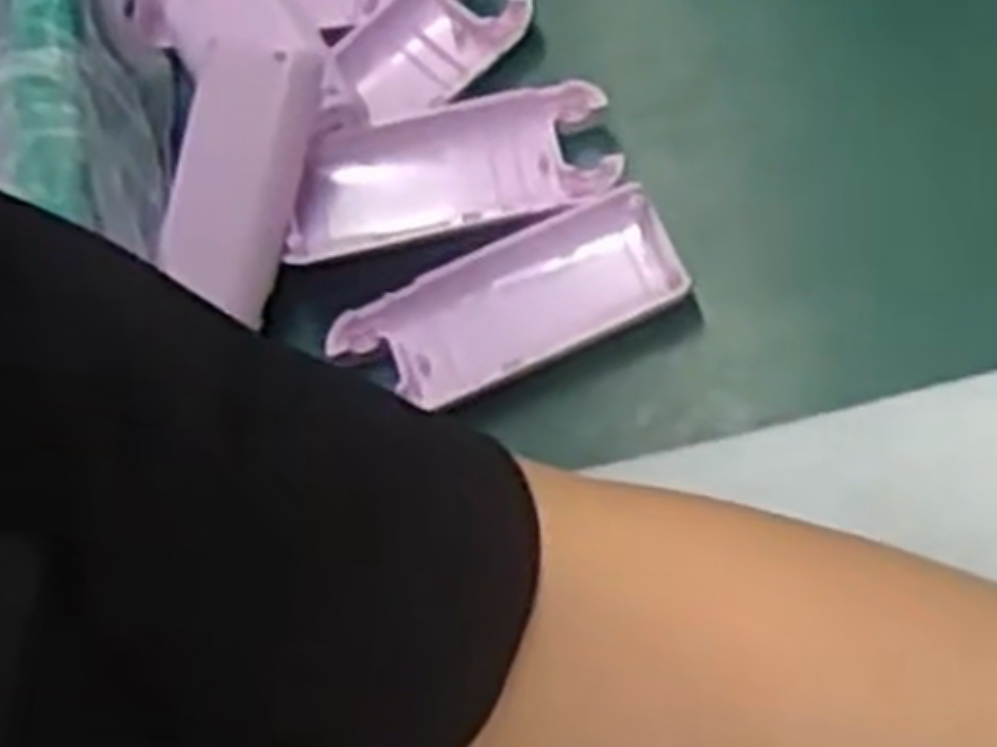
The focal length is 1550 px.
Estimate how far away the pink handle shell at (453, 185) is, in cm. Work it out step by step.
Edge pixels: (289, 232), (622, 157)
Actual size ≈ 10.7 cm
Size in pixels = sqrt((622 - 289)^2 + (232 - 157)^2) = 341 px
Distance from the camera = focal length * actual size / size in pixels = 1550 * 10.7 / 341 = 48.6 cm
